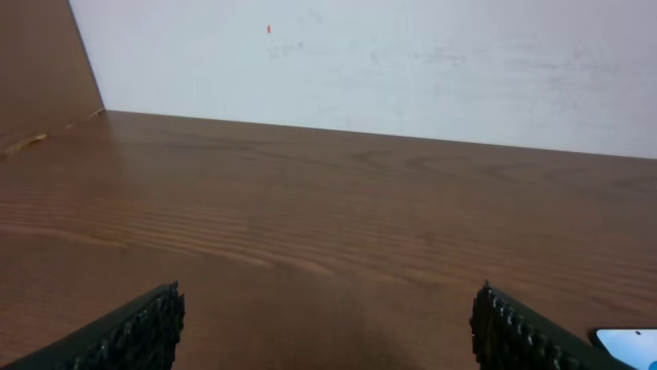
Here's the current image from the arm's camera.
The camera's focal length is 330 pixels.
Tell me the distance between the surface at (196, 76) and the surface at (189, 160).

19.3 cm

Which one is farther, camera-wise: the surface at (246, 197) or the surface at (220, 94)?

the surface at (220, 94)

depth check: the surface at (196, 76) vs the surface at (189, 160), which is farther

the surface at (196, 76)

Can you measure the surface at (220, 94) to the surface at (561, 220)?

57.2 cm

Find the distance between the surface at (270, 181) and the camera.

46.2 cm

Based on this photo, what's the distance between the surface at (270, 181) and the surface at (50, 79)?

43.4 cm

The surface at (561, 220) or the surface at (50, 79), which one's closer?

the surface at (561, 220)

